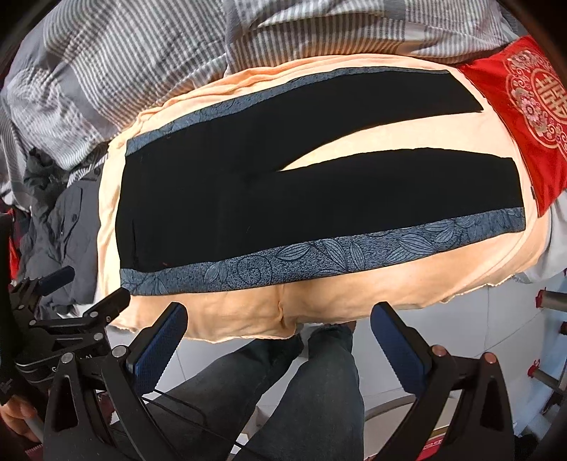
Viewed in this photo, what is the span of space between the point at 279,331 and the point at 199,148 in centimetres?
29.1

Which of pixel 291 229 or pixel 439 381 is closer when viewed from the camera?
pixel 439 381

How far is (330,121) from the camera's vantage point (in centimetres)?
25.4

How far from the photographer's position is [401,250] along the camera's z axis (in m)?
0.216

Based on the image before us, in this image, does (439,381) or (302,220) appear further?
(302,220)

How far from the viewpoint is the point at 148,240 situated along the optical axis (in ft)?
0.889

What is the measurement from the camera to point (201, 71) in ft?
0.894

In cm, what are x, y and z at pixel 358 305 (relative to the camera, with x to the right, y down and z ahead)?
(9.4, 7.9, 25.0)

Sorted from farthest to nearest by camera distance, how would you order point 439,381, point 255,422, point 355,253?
point 255,422, point 355,253, point 439,381

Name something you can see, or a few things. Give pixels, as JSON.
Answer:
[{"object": "red cushion", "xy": [525, 106]}]

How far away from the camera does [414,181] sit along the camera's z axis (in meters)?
0.219

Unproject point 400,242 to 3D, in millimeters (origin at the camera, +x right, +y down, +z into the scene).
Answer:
(130, 2, 216)

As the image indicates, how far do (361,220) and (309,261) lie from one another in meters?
0.072

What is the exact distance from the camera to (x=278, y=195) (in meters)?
0.252

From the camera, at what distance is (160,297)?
10.71 inches

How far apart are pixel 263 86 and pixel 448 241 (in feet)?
1.188

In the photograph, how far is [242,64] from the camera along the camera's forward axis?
0.281m

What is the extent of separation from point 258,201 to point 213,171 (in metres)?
0.082
